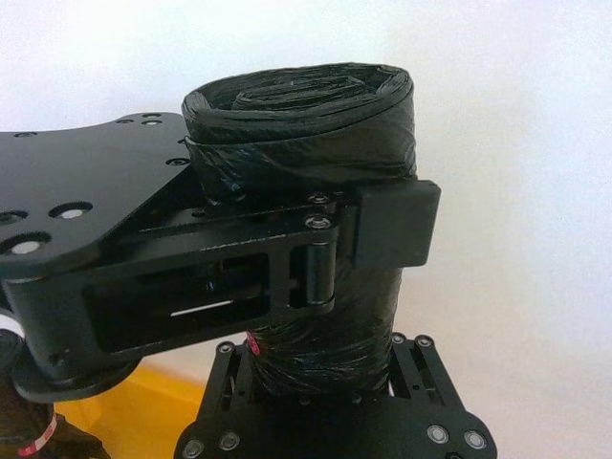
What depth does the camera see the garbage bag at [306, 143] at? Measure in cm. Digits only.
7.6

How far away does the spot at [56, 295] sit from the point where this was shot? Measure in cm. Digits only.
5.2

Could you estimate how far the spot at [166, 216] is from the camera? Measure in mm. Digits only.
76

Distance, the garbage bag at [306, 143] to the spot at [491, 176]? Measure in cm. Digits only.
13.0

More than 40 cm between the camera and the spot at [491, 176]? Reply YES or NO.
NO

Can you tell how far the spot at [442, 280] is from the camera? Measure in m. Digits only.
0.206

